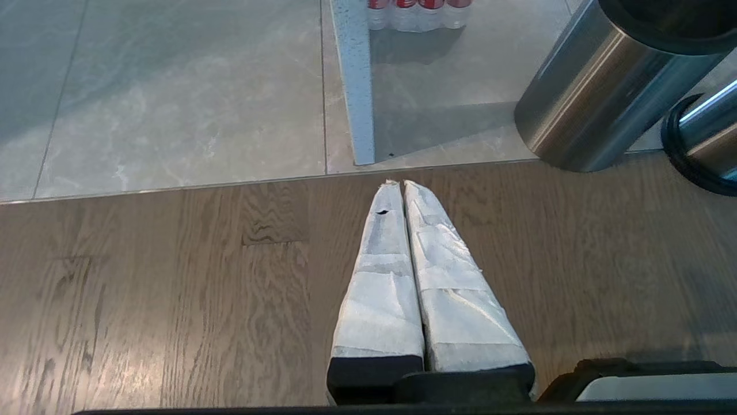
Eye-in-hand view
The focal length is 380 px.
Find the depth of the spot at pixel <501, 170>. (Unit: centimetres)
78.0 centimeters
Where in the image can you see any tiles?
<173, 92>
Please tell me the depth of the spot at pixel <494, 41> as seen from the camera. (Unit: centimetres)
90.1 centimeters
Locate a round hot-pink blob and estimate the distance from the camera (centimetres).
not in view
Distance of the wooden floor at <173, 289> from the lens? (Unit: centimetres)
71.1 centimeters
